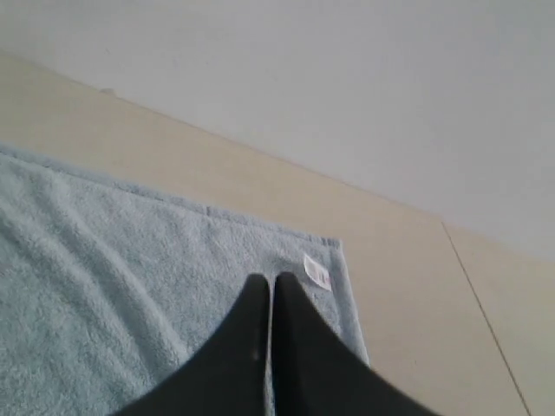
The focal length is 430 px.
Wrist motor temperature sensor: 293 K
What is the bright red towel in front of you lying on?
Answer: The towel is grey-blue, not red.
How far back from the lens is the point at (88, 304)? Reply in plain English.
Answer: 14.3 in from the camera.
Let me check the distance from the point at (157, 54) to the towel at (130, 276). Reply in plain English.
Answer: Close to 13.8 in.
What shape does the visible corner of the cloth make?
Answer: It makes a roughly square corner.
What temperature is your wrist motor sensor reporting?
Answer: My wrist motor sensor is reporting 293 K.
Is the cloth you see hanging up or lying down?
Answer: The cloth is lying down on a flat surface.
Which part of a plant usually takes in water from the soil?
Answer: The roots
